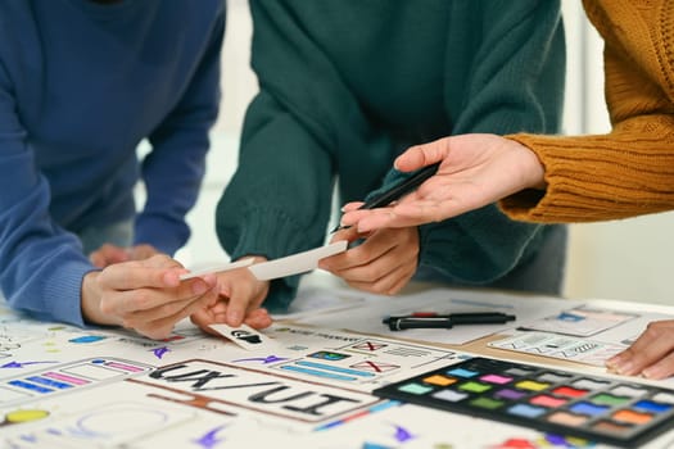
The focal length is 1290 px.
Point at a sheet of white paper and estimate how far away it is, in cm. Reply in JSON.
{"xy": [439, 304], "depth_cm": 148.0}
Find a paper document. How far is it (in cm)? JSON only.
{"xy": [297, 262], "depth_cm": 123.9}
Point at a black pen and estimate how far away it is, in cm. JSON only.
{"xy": [447, 320], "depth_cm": 134.2}
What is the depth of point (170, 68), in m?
1.658
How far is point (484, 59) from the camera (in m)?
1.428
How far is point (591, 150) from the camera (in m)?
1.244
